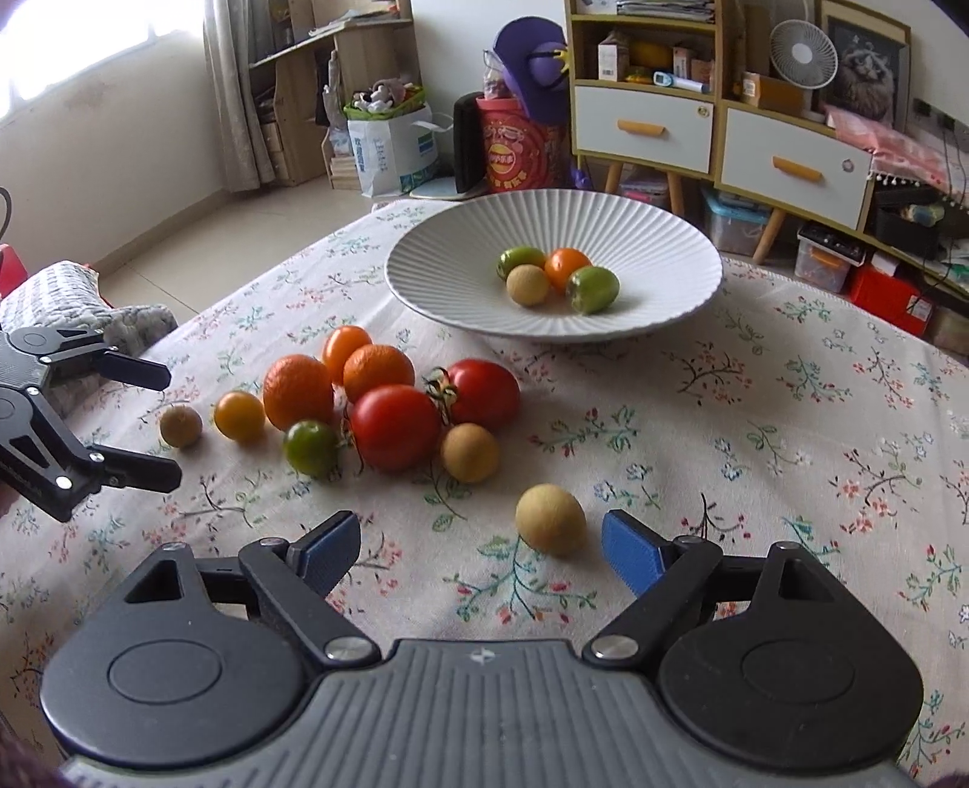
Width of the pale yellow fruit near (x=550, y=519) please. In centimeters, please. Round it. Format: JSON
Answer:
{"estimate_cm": 3}
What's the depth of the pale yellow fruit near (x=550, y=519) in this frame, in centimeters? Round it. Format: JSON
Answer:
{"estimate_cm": 16}
